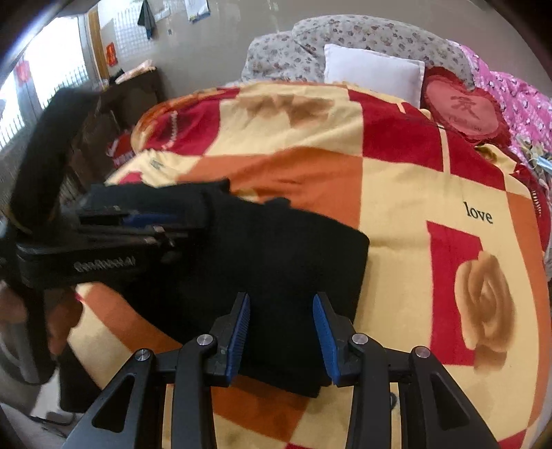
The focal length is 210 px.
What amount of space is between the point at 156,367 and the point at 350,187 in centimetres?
24.5

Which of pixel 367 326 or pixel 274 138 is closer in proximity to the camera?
pixel 367 326

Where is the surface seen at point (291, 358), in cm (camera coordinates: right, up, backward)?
(0.8, -6.9, -11.7)

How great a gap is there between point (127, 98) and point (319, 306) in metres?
2.255

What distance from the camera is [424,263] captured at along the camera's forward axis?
16.5 cm

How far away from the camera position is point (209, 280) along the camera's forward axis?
148 mm

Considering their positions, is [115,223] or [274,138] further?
[274,138]

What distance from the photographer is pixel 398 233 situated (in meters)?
0.189

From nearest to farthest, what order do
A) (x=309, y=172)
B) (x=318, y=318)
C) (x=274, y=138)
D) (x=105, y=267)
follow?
(x=105, y=267) < (x=318, y=318) < (x=309, y=172) < (x=274, y=138)

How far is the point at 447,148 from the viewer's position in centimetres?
21.4

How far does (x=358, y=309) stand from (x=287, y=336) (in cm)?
6.2

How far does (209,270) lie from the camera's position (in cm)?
15.2

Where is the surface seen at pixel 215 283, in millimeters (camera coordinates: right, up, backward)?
(-45, -28, -147)

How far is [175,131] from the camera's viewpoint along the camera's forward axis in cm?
37.9

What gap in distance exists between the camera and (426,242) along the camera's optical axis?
0.179 metres

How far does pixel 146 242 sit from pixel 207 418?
0.291 feet

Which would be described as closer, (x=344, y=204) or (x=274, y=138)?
(x=344, y=204)

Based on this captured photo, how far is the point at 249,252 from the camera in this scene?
0.508 ft

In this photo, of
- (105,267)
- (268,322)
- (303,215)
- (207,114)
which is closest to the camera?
(105,267)

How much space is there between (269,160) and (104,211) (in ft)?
0.685

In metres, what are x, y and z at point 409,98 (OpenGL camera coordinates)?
(0.473, 0.525, -0.517)

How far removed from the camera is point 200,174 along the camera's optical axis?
28.2 centimetres

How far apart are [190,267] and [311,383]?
119 millimetres
